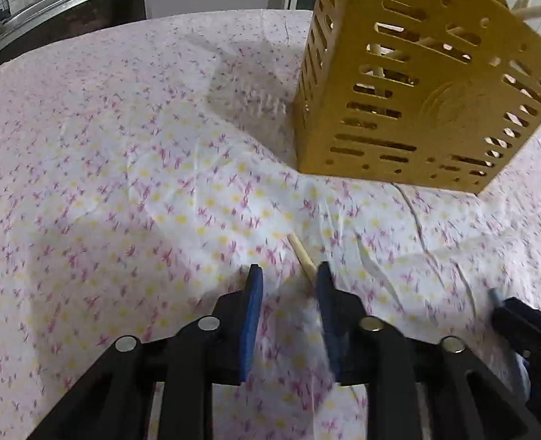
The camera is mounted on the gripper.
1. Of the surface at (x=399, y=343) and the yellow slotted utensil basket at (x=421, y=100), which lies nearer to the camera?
the surface at (x=399, y=343)
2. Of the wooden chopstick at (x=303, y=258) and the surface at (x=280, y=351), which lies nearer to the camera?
the surface at (x=280, y=351)
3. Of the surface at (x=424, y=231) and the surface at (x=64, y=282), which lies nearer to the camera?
the surface at (x=64, y=282)
